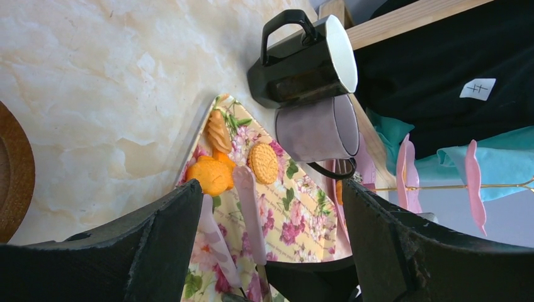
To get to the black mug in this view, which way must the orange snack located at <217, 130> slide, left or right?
right
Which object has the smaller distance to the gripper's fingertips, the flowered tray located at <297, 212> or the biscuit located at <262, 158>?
the biscuit
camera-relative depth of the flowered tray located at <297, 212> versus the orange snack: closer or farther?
farther
